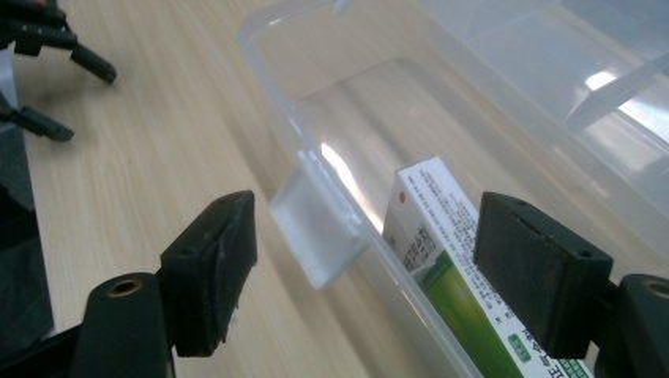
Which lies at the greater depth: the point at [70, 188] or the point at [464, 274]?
The point at [70, 188].
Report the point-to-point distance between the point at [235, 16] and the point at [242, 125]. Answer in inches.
Around 6.5 inches.
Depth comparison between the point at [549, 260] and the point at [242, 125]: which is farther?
The point at [242, 125].
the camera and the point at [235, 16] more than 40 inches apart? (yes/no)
No.
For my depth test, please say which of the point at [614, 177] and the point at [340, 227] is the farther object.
The point at [614, 177].
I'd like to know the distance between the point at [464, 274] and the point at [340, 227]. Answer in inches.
Around 2.6 inches.
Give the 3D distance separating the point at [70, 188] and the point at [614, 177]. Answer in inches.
Around 18.9 inches.
